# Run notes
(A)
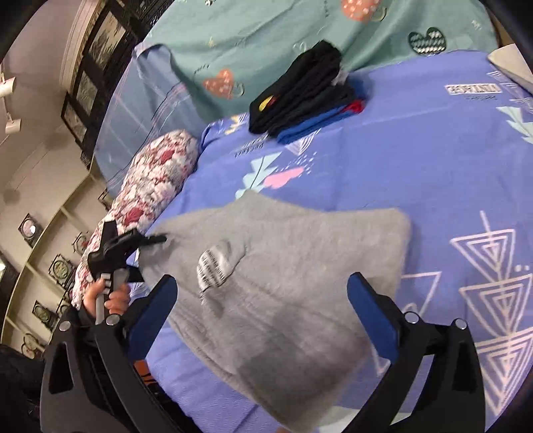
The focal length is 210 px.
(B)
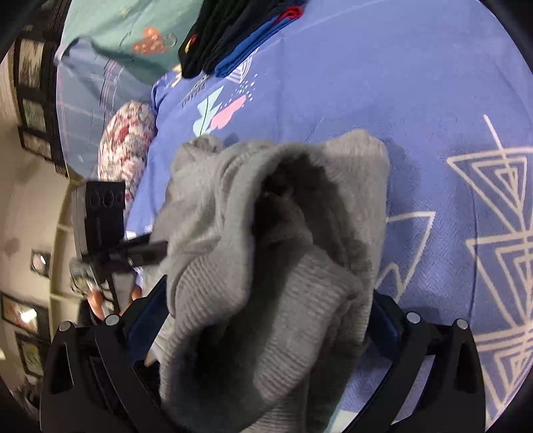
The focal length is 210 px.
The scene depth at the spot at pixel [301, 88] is 8.2 inches.
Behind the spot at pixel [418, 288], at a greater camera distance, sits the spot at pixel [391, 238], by 1.0 inches.
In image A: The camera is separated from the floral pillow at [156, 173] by 27.9 inches.
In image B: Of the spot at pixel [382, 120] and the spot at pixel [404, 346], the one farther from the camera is the spot at pixel [382, 120].
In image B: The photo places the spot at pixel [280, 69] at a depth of 9.5 inches.
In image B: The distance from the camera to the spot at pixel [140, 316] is 2.8 inches.
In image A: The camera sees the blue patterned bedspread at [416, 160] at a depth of 9.0 inches.
